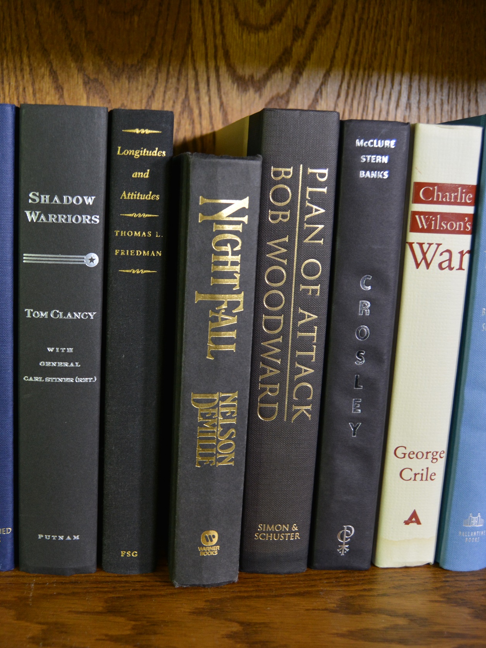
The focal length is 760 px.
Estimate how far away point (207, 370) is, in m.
0.43
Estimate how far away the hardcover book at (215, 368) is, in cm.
44.4
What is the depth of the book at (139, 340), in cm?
45.6
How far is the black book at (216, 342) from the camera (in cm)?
44.4
